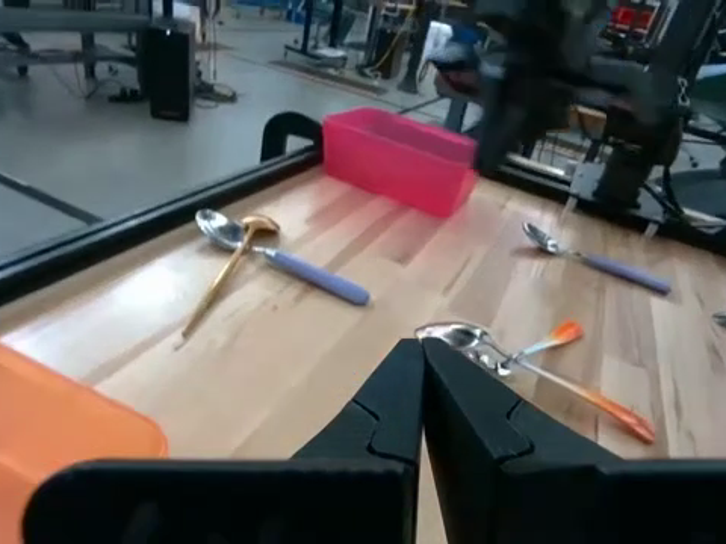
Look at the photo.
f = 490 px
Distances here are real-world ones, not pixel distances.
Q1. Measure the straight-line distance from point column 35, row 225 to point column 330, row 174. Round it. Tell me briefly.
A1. It's about 198 centimeters.

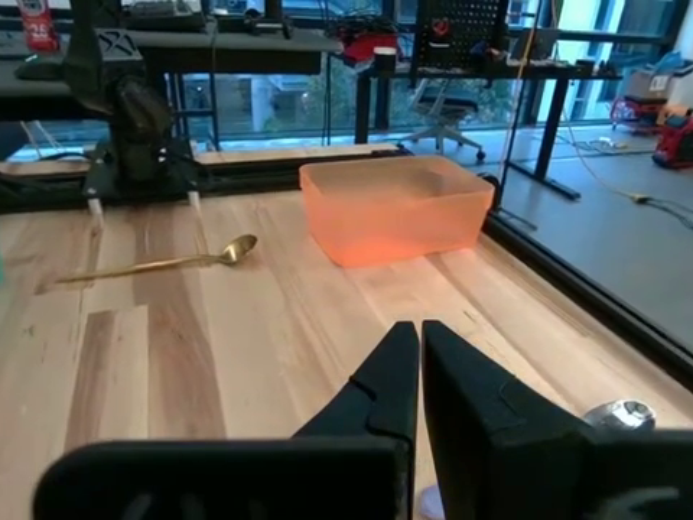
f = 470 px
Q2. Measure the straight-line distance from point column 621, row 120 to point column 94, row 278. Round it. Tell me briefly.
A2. It's about 503 centimeters.

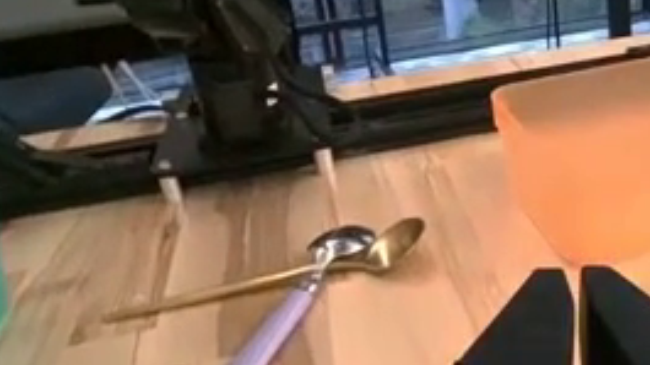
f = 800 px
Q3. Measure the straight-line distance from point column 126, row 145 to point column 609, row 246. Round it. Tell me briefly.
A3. It's about 39 centimeters.

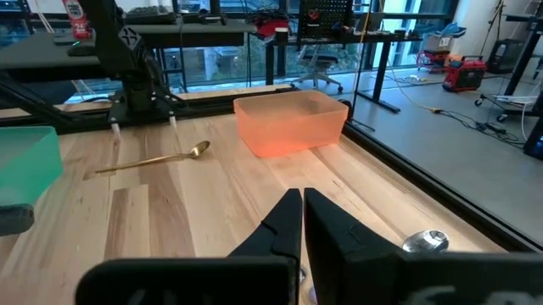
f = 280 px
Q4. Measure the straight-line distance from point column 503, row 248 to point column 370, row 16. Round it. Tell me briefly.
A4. It's about 264 centimeters.

